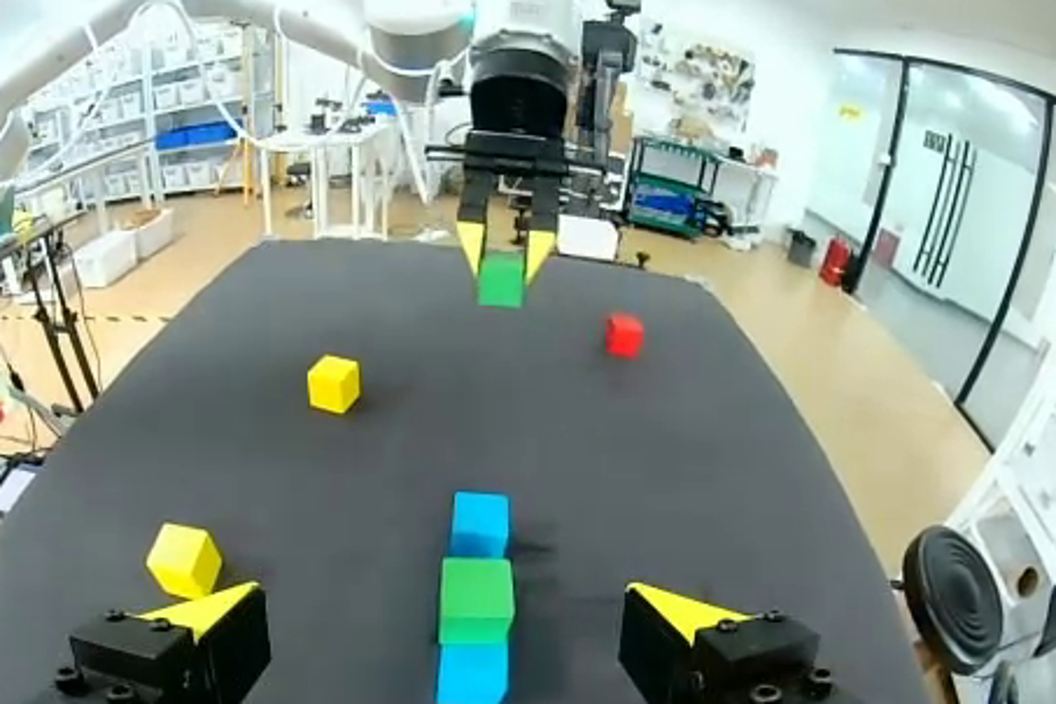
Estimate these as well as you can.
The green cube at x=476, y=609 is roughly 3.0 centimetres across.
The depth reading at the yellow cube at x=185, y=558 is 22.4 centimetres.
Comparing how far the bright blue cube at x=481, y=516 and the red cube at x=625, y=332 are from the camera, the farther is the red cube.
